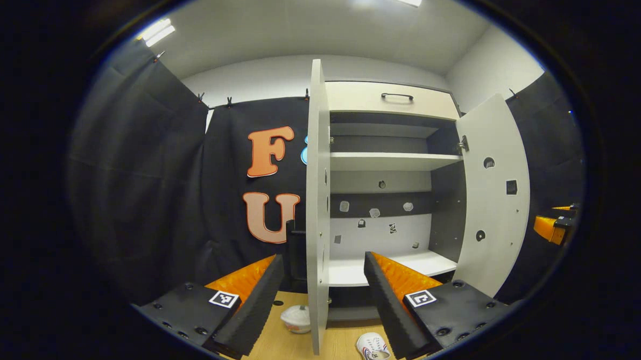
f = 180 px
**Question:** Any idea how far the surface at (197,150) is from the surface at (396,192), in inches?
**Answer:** Roughly 46.4 in in a straight line.

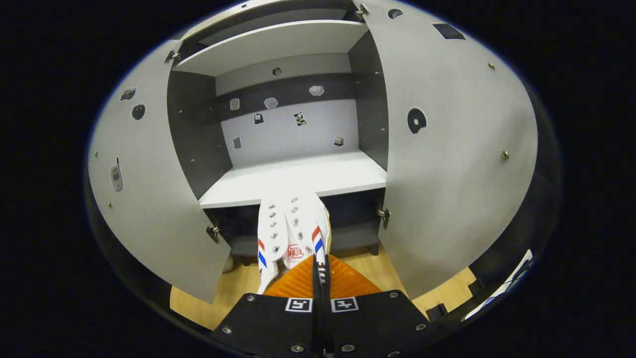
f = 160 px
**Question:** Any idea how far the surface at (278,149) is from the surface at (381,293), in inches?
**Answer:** Roughly 24.2 in in a straight line.

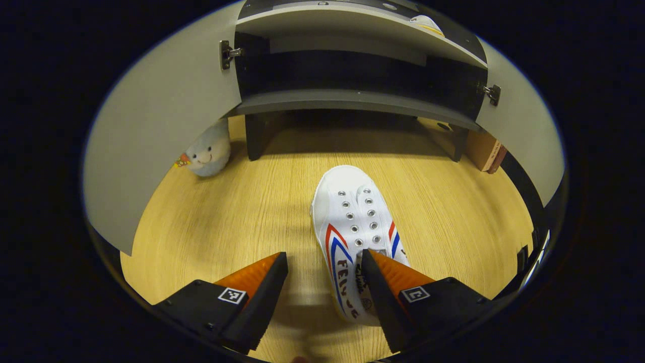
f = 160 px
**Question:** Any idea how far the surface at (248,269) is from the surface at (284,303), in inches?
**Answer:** Roughly 3.0 in in a straight line.

